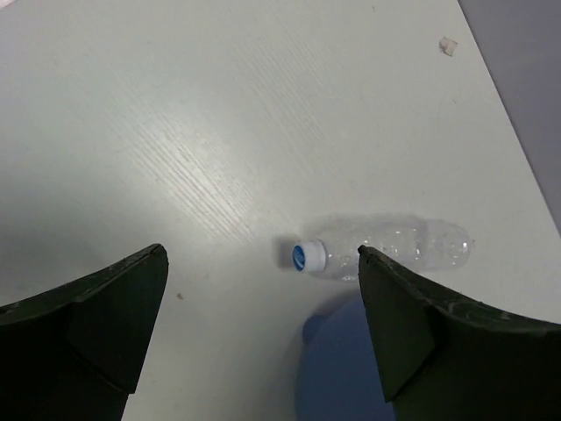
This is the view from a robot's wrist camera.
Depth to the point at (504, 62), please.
About 0.449 meters.
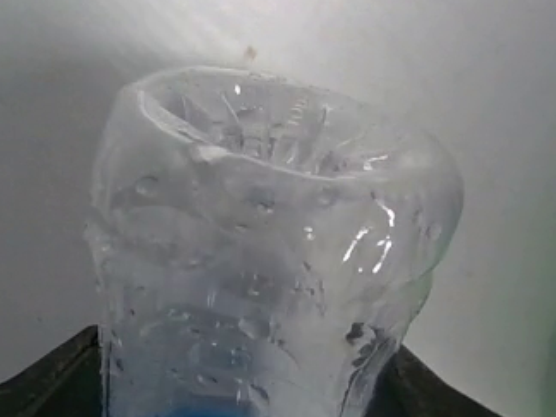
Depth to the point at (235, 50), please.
About 0.156 meters.
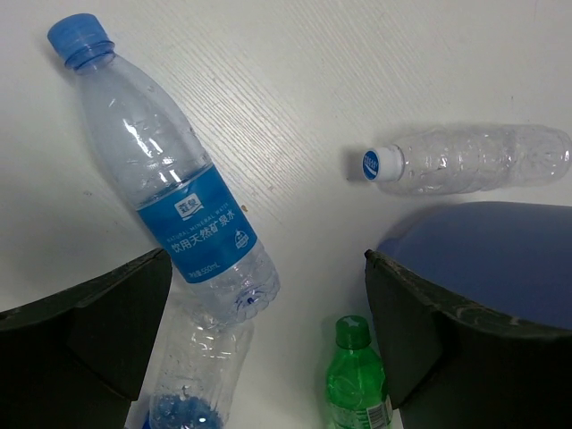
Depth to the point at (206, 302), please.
About 0.256 meters.
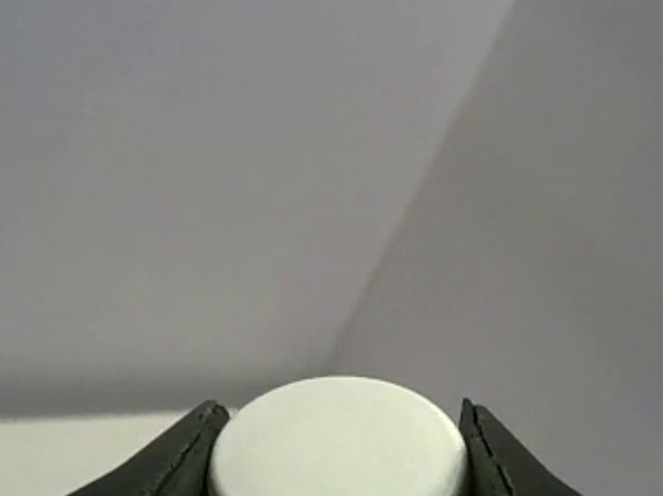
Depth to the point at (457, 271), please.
About 0.817 meters.
